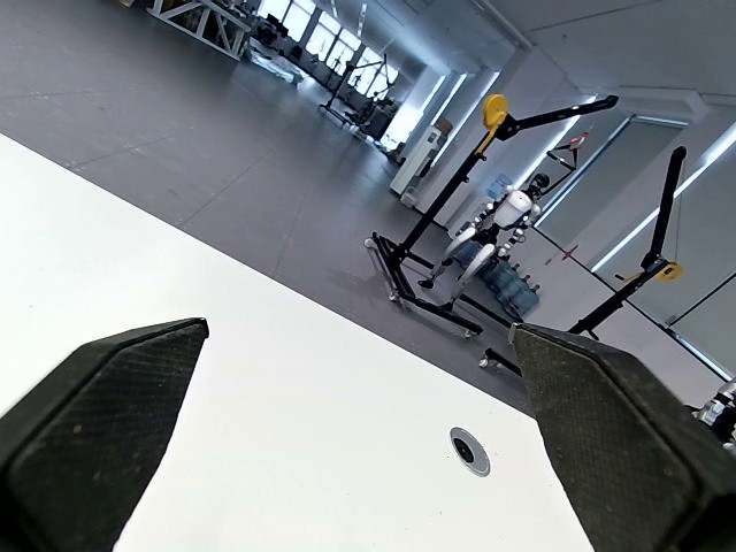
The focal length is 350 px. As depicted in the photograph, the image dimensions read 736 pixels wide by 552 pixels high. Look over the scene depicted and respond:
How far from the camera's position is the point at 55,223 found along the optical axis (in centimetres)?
30.7

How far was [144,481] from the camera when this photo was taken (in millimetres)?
74

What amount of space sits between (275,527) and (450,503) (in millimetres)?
179

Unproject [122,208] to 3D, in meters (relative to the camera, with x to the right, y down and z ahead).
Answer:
(-0.260, -0.098, 0.372)

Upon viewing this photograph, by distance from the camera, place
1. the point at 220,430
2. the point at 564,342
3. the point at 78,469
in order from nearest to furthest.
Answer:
the point at 78,469 → the point at 564,342 → the point at 220,430

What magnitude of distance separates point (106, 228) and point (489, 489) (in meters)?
0.475

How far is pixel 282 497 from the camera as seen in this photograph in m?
0.245

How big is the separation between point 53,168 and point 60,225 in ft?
0.319

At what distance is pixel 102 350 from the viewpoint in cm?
6.6

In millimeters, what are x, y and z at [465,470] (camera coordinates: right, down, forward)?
(106, 185, 381)

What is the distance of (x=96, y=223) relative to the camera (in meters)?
0.335

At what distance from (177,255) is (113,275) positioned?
7.2 centimetres

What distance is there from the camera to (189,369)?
9.1 centimetres

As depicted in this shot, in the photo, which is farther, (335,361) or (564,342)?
(335,361)

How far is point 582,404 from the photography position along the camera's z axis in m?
0.069

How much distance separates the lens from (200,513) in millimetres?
210

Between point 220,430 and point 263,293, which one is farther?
point 263,293

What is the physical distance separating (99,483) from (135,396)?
0.016 metres

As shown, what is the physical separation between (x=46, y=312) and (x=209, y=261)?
0.162 m

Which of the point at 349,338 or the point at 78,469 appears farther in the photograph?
the point at 349,338

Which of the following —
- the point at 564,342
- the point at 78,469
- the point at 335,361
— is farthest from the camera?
the point at 335,361

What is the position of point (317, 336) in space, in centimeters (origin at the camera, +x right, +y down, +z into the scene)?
(-5.8, 4.1, 40.4)

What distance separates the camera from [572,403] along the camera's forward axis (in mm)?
72
